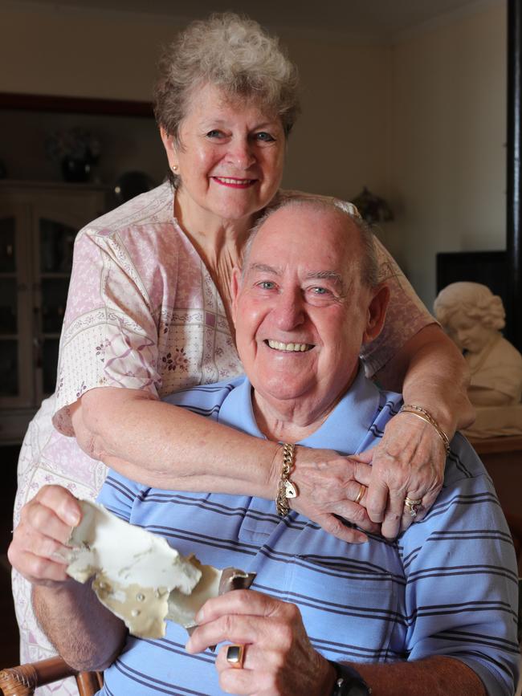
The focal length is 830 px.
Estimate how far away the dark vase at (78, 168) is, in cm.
697.3
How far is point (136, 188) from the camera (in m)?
6.672
